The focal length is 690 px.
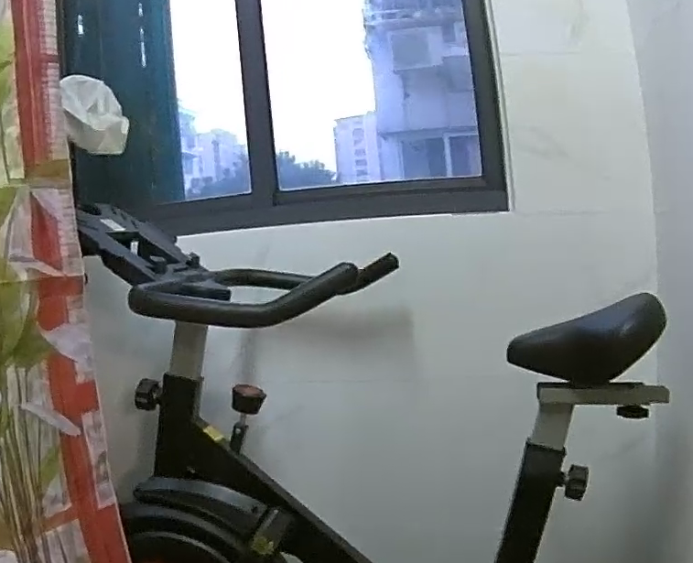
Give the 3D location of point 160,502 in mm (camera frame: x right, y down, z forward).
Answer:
(-309, 363, 1064)

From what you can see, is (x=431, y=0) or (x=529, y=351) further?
(x=431, y=0)

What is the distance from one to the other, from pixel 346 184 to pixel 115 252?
0.603 meters

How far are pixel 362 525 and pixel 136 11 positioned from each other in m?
1.309

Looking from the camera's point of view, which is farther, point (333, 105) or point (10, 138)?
point (333, 105)

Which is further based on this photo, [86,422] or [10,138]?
[86,422]

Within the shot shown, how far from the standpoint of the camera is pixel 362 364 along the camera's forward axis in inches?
51.14

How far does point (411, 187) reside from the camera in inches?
54.75

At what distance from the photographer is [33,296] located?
0.825m

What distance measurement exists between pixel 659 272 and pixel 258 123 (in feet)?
2.850

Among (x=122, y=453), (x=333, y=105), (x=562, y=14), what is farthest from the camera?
(x=333, y=105)

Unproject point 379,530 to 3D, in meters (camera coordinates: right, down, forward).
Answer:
(0.071, 0.493, 1.300)

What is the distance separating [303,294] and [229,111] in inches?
32.42

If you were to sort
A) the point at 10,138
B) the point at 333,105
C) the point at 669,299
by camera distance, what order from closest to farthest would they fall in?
the point at 10,138
the point at 669,299
the point at 333,105

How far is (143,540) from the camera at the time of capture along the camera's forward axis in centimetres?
107.1

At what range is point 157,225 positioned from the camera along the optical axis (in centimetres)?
148.6

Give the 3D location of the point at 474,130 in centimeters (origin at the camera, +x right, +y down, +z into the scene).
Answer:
(26.7, -32.0, 138.9)

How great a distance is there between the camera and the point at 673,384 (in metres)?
1.076

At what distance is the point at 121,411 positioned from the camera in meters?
1.357

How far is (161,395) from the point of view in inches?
42.05

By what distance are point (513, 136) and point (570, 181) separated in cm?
13.2

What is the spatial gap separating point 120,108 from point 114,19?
31.5 centimetres

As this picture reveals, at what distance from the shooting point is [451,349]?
1265mm
